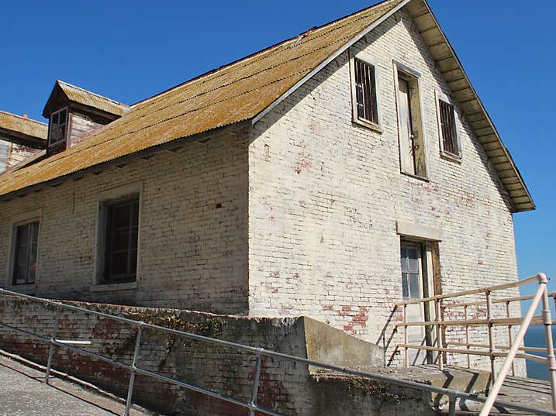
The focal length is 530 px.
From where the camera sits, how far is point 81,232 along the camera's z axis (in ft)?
36.0

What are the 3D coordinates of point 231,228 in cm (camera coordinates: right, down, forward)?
(-73, 32, 826)

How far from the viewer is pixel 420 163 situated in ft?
38.9

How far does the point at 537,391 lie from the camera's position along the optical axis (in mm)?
6985

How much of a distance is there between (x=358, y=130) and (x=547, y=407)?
19.9ft

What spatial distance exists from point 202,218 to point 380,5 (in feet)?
23.0

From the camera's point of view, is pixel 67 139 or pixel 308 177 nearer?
pixel 308 177

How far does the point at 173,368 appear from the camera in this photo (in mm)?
7766

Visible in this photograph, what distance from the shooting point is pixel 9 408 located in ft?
19.2

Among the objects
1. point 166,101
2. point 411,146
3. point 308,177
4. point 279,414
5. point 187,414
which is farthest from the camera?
point 166,101

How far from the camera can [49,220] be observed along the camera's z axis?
38.8 ft

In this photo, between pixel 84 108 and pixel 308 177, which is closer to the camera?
pixel 308 177

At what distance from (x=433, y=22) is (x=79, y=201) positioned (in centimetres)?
893

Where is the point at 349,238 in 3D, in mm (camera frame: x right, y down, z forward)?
(1276, 558, 9487)

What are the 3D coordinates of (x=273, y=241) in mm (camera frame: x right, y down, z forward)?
(-75, 527, 8302)

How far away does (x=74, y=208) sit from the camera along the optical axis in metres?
11.3

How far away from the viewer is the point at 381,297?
975 cm

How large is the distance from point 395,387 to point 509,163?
9143 mm

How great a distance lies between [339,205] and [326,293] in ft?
5.43

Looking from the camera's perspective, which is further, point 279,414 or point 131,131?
point 131,131

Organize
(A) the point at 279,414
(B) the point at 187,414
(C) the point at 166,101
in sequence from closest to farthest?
1. (A) the point at 279,414
2. (B) the point at 187,414
3. (C) the point at 166,101

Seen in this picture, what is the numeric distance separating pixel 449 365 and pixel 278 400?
4.57 m

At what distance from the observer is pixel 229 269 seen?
812 cm
